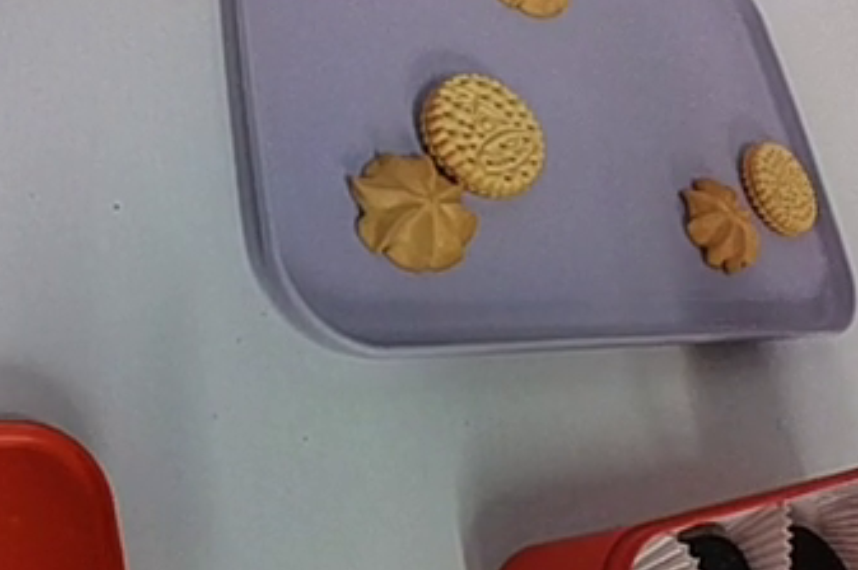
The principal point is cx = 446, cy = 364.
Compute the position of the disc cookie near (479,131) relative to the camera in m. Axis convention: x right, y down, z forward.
(0.012, -0.082, 0.298)
